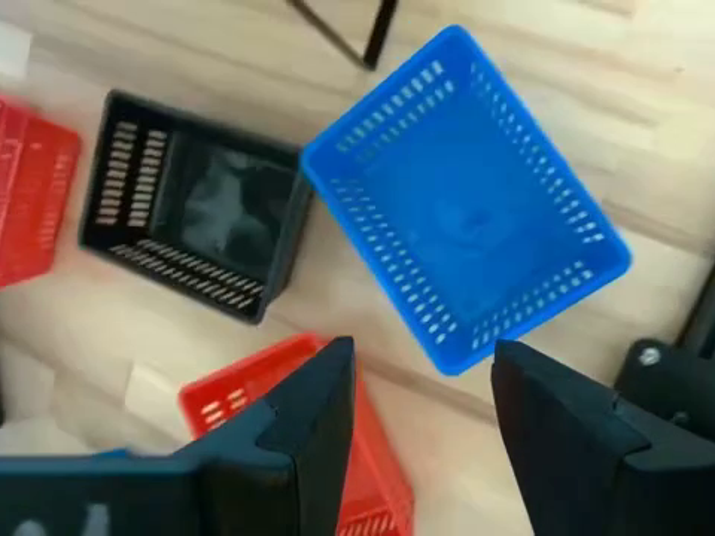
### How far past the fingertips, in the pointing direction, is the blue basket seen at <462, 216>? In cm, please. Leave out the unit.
21.2

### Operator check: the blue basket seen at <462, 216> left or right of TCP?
right

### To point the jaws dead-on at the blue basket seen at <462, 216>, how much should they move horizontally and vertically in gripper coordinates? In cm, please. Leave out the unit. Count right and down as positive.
(3.9, 2.0)

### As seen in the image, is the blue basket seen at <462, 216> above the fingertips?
yes

